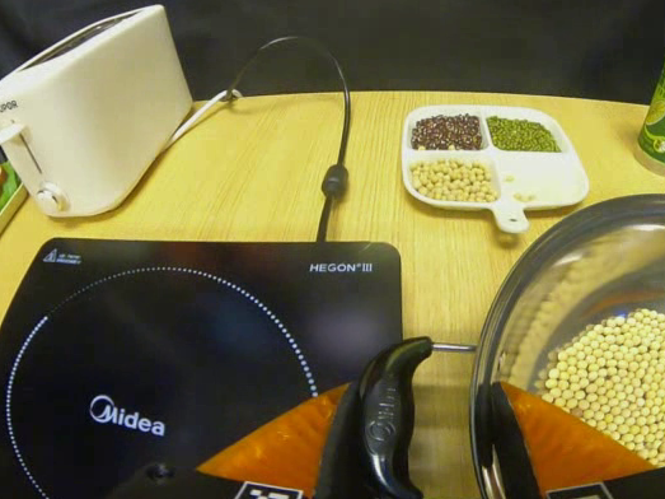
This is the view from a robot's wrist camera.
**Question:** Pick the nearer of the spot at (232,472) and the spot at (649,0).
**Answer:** spot at (232,472)

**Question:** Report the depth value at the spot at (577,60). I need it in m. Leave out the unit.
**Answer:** 0.420

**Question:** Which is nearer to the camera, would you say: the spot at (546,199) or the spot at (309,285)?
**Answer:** spot at (309,285)

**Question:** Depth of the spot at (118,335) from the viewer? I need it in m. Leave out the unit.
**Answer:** 0.192

